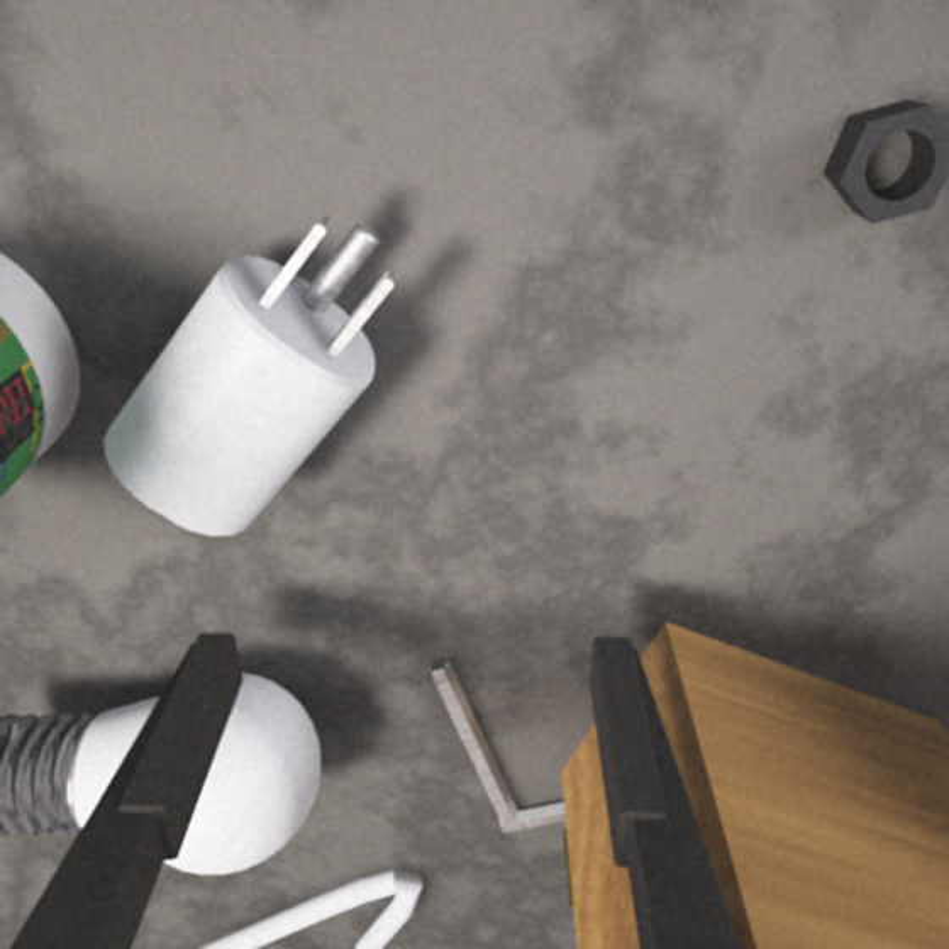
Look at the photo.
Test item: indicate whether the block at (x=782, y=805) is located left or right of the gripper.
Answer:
Right.
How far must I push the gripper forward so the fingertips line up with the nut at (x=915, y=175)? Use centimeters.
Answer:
1.6 centimeters.
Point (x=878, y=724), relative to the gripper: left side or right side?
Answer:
Right.
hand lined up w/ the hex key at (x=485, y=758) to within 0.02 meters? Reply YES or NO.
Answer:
NO.
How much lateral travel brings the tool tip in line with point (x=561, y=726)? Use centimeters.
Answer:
Right: 3.3 centimeters.
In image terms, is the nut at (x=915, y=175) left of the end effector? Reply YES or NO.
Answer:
NO.
